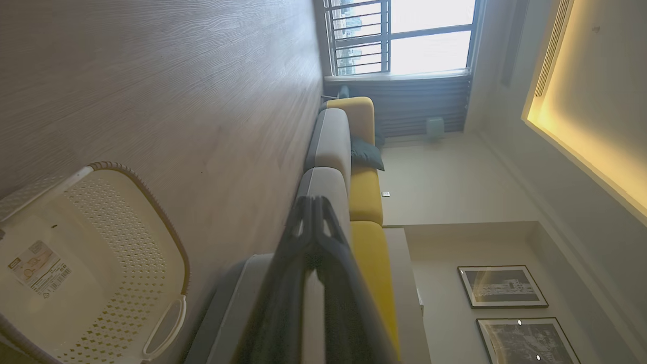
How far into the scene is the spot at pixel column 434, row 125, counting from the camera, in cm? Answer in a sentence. From the lens, the spot at pixel column 434, row 125 is about 383.1 cm away.
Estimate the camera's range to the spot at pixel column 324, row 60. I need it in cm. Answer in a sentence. From the lens, the spot at pixel column 324, row 60 is about 367.0 cm away.
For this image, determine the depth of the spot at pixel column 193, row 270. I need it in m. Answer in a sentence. From the lens, the spot at pixel column 193, row 270 is about 0.749 m away.
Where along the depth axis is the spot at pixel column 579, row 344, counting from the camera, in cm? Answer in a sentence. From the viewpoint of this photo, the spot at pixel column 579, row 344 is 199.6 cm away.
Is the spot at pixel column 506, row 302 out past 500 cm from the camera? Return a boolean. false
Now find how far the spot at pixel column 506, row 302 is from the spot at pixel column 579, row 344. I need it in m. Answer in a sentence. A string stretched from the spot at pixel column 579, row 344 to the spot at pixel column 506, row 302 would measure 0.559 m.
